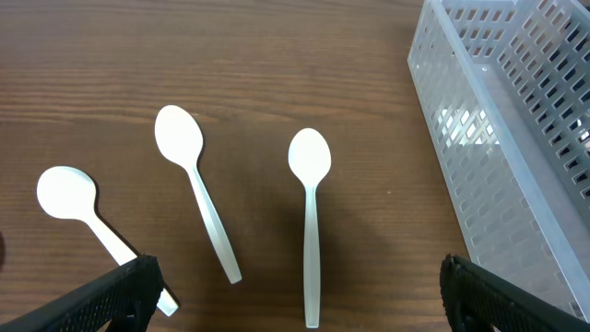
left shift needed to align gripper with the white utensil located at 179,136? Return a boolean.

true

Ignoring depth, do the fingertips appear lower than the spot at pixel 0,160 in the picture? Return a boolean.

true

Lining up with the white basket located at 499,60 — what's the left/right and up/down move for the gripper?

right: 23.3 cm, up: 3.2 cm

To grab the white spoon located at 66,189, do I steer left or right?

left

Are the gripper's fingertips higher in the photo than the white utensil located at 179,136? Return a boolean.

false

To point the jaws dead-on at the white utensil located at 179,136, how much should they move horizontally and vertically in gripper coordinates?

left: 10.4 cm, down: 2.1 cm

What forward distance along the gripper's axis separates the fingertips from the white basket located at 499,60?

29.1 cm

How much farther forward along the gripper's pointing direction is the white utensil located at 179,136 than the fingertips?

17.9 cm

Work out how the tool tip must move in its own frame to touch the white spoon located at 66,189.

left: 18.3 cm, down: 4.8 cm, forward: 13.3 cm

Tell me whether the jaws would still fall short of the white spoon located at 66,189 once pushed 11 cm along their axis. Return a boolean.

true

